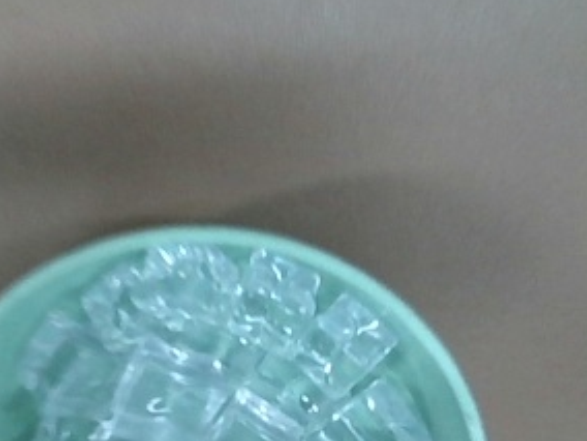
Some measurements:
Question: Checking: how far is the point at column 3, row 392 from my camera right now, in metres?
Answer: It's 0.210 metres away.

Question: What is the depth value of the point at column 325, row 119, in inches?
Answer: About 9.0 inches from the camera.

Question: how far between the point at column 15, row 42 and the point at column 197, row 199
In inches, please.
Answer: Just about 2.6 inches.

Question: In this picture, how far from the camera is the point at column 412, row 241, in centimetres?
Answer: 23.8 centimetres, roughly.

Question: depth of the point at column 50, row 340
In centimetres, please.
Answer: Roughly 21.3 centimetres from the viewpoint.

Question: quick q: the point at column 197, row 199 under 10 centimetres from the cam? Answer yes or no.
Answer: no

